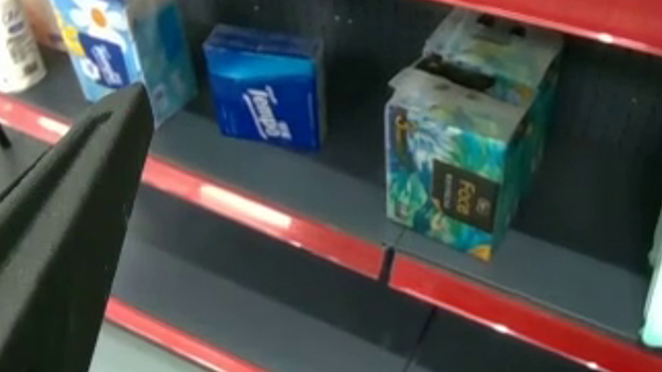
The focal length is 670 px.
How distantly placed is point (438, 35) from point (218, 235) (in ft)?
2.490

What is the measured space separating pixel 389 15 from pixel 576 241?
39.1 centimetres

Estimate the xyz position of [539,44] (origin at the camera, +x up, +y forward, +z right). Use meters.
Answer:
(0.159, 0.737, 0.235)

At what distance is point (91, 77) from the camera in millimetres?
1016

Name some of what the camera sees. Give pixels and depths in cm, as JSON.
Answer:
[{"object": "teal box", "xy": [473, 130], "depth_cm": 66.0}]

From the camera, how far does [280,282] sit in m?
1.278

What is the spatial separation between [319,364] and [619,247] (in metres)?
0.564

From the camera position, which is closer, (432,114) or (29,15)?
(432,114)

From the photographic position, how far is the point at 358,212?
0.862 meters

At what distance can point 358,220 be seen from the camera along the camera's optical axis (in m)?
0.854

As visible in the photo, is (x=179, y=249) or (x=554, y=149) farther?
(x=179, y=249)

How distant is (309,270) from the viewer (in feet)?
4.209

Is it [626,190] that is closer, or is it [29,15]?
[626,190]

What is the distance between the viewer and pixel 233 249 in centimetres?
134.5

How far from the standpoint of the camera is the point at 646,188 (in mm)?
839

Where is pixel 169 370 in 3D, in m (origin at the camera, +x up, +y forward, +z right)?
(-0.359, 1.362, -0.311)

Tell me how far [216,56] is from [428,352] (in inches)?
23.88

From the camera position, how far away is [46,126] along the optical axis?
108.7 centimetres
